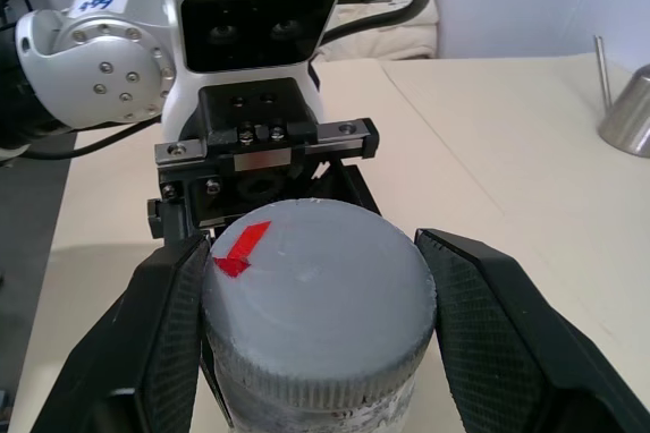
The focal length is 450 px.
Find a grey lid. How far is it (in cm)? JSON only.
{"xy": [315, 286], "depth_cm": 9.0}
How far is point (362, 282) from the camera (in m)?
0.09
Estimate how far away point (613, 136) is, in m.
0.52
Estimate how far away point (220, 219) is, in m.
0.16
